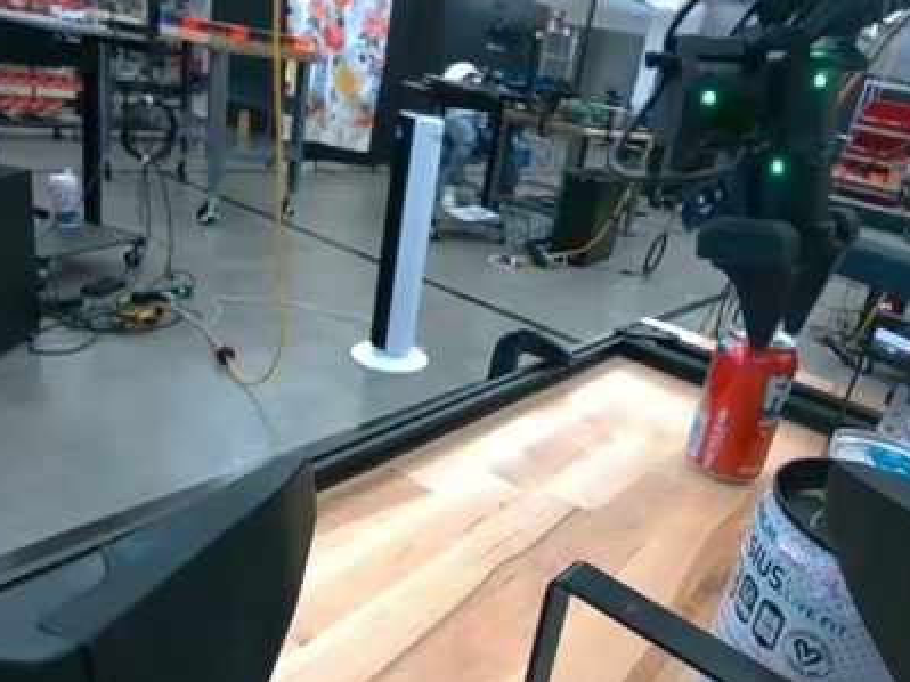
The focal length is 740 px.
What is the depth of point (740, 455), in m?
0.610
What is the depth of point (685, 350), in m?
0.866
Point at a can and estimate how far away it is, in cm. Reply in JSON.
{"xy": [751, 375], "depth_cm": 58.5}
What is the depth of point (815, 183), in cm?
51.7
